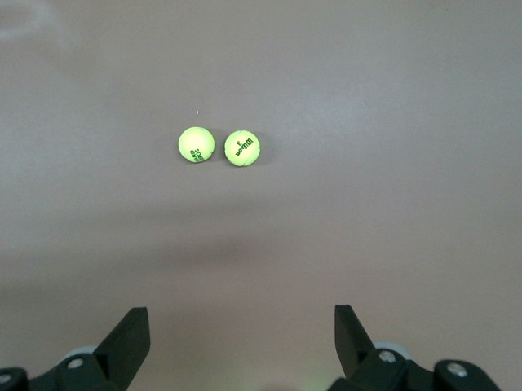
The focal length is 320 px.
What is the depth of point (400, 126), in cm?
62.6
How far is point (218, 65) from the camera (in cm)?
62.1
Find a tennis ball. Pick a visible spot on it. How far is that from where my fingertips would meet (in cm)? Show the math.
Where the fingertips would meet: at (242, 311), depth ≈ 16.4 cm
Tennis ball: at (196, 142), depth ≈ 58.4 cm
Forward = object depth - fingertip depth = 58.4 - 16.4 = 42.0 cm
Right of the fingertips ≈ -11.1 cm
Down from the fingertips ≈ -15.9 cm
Straight-line distance = √(forward² + right² + down²) = √(42.0² + (-11.1)² + (-15.9)²) = 46.3 cm
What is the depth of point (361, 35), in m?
0.604
